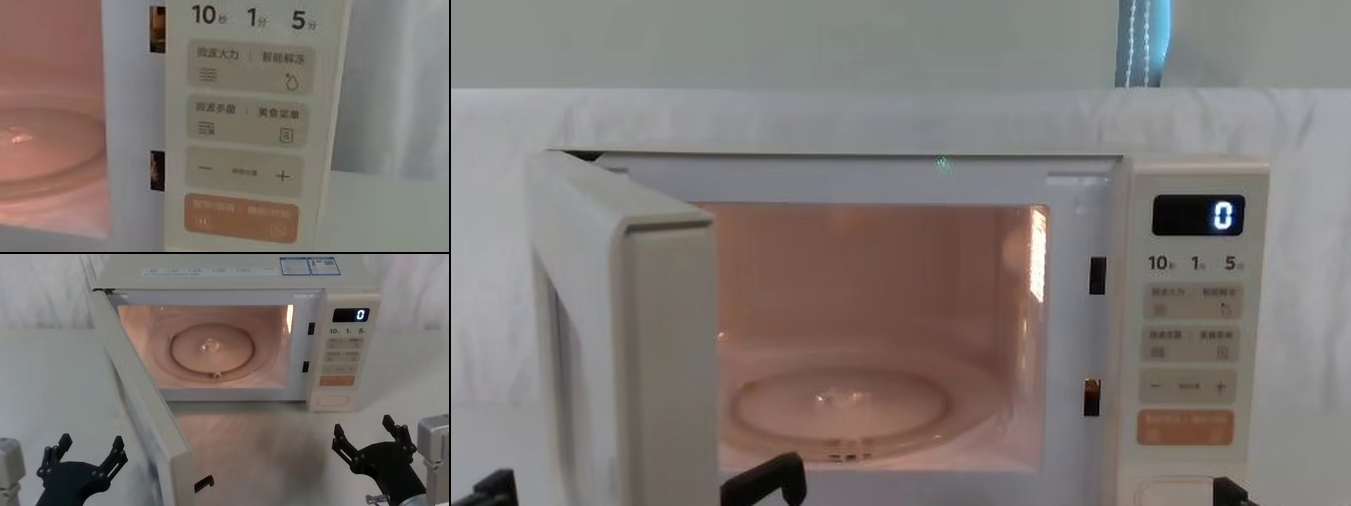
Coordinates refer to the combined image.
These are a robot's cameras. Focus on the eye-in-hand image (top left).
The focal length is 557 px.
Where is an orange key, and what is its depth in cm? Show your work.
Position in the image: (241, 219)
Endpoints: (185, 212), (298, 224)
Size in the image = √((298 − 185)² + (224 − 212)²) = 114 px
Physical size ≈ 5.9 cm
Depth = focal length × physical size ÷ size in the image = 557 × 5.9 ÷ 114 = 28.8 cm
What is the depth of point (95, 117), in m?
0.524
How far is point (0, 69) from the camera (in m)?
0.617
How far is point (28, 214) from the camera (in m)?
0.365
